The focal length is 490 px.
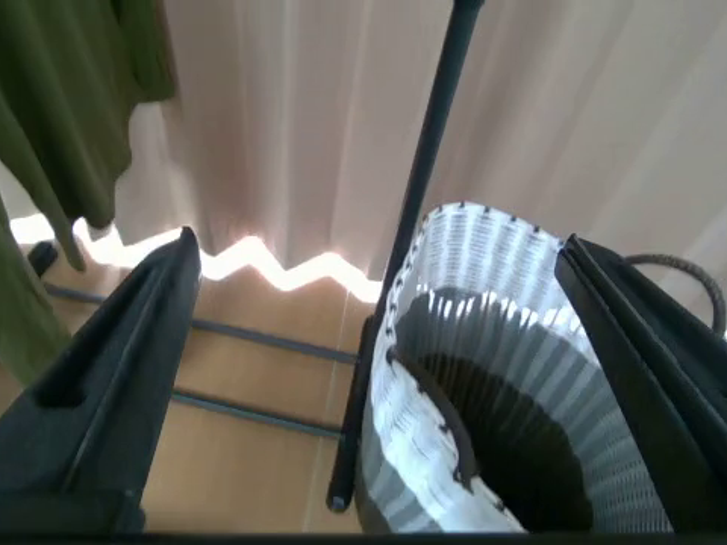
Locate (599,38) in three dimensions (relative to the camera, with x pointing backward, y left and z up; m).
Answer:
(-0.733, -0.350, 0.348)

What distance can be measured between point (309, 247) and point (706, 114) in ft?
2.478

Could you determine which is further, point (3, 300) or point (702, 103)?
point (702, 103)

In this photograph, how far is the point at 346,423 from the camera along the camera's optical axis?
2.841 ft

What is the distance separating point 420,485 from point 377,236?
0.627 meters

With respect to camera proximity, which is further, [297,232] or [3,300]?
[297,232]

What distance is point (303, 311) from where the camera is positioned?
1.013 m

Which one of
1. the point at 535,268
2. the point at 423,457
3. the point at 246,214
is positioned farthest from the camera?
the point at 246,214

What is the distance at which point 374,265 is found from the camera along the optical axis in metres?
1.087

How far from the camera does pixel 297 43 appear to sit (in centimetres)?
74.3

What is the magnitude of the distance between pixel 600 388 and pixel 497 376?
0.188 m

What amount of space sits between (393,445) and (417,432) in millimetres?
62

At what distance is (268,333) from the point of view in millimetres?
967

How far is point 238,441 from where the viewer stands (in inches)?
32.83

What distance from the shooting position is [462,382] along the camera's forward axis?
87.8cm

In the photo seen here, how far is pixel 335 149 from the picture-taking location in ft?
2.909

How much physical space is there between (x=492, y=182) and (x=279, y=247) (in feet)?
1.538

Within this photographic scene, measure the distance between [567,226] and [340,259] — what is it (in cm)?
47.4

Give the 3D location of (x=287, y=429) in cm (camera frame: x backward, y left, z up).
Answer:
(-85.9, 13.4, -27.7)

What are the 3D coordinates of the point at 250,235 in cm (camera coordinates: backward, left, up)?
(-107.5, 24.8, 8.1)

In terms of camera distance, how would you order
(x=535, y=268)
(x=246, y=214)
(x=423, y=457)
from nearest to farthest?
(x=423, y=457), (x=535, y=268), (x=246, y=214)

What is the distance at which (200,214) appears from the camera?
103.8 cm
